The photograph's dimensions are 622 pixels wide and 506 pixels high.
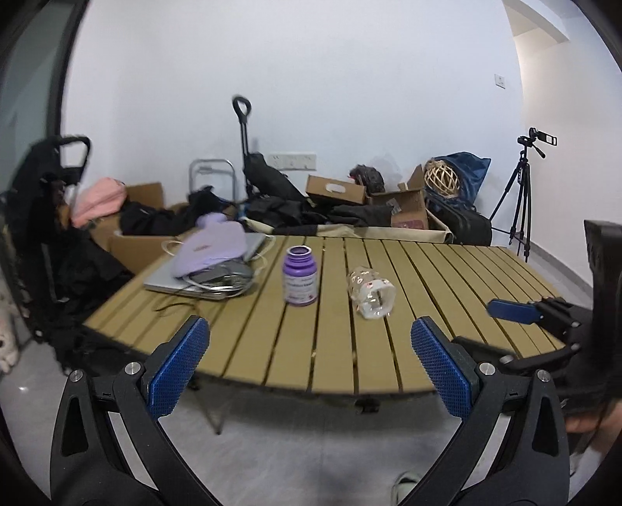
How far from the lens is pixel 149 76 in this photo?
979mm

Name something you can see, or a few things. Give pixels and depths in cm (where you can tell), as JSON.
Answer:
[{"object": "lilac cloth", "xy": [212, 249], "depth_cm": 50.9}, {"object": "tripod", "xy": [521, 187]}, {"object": "purple bottle", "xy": [299, 277], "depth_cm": 40.4}, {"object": "clear glass jar", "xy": [371, 292]}, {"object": "slatted wooden table", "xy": [447, 280], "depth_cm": 50.0}, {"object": "laptop", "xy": [163, 277], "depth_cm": 46.5}]

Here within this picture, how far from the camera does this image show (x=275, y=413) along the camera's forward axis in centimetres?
64.2

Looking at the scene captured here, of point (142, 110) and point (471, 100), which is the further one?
point (142, 110)

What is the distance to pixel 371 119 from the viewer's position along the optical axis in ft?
3.50

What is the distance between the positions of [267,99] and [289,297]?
1089 mm

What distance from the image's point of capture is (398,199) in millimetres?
865

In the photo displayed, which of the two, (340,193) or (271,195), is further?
(271,195)

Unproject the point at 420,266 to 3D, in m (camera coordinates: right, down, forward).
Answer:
(0.283, 0.048, 0.565)

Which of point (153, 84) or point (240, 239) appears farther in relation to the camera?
point (153, 84)

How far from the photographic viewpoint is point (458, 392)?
0.198 ft

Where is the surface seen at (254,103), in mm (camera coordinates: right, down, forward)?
(-291, -759, 1079)

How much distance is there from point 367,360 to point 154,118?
162.5 cm

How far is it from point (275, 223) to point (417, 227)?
53.4cm

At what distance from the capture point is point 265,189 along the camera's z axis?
1.02 metres

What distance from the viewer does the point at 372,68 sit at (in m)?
0.96

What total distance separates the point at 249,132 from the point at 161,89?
27.89 inches

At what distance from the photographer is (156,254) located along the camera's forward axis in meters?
0.72
